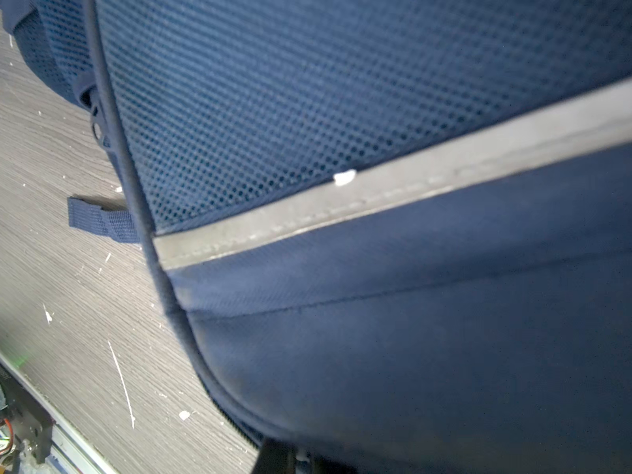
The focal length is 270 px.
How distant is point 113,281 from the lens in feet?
0.731

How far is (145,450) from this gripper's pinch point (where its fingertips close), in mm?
248

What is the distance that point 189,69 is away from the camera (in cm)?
6.3

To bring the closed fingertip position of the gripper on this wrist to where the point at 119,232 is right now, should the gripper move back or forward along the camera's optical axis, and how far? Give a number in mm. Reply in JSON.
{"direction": "forward", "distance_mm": 114}

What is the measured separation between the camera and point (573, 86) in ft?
0.167

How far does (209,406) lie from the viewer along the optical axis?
200mm

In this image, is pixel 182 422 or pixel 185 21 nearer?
pixel 185 21

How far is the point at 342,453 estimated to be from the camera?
69 millimetres

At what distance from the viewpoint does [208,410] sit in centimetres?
20.1

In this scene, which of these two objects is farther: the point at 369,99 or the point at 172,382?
the point at 172,382

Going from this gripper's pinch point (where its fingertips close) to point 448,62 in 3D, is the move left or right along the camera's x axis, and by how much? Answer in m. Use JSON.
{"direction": "right", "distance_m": 0.031}

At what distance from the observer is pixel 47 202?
0.243 metres

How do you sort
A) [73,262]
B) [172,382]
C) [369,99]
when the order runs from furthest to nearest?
[73,262]
[172,382]
[369,99]

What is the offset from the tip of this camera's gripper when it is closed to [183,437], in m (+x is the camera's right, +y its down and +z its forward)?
(-0.106, 0.106, 0.122)

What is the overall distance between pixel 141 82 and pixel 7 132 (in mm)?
331

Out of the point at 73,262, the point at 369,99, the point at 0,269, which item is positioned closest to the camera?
the point at 369,99

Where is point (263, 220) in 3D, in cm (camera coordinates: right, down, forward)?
(-1.3, -0.4, 6.2)

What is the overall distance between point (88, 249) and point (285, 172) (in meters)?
0.263

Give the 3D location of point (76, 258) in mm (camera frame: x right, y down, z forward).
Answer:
(-224, 18, 238)

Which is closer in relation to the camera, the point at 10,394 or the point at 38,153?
the point at 38,153

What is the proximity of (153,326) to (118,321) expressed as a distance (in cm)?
4.6

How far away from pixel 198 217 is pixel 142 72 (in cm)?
3.8

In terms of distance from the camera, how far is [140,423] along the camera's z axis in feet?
0.771

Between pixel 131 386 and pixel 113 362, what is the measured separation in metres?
0.028

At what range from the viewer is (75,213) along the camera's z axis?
0.226 meters

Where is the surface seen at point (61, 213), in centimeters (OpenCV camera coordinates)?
(-23.9, -2.1, 23.8)

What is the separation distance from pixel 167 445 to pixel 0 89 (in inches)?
14.11
